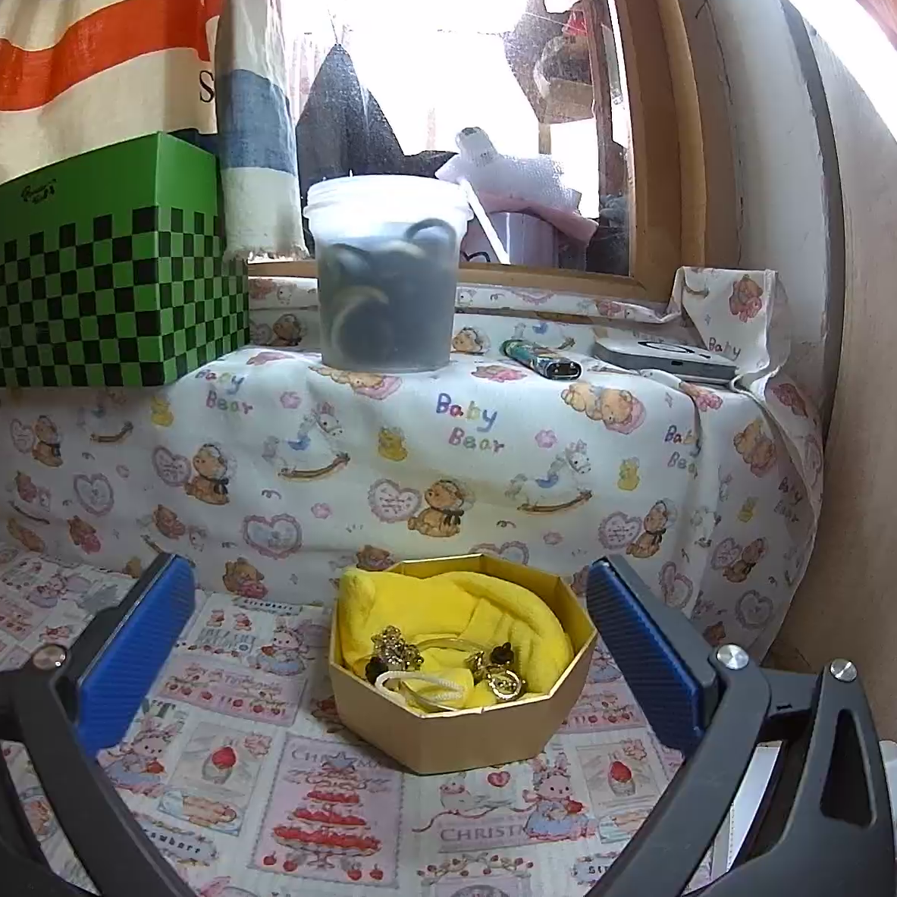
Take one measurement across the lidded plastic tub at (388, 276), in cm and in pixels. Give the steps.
Actual size: about 7.7 cm
Opposite edges: (317, 273), (458, 273)
Size in the image = 458 - 317 = 141 px
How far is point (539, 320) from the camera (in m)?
0.321
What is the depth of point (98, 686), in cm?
5.8
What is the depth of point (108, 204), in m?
0.185
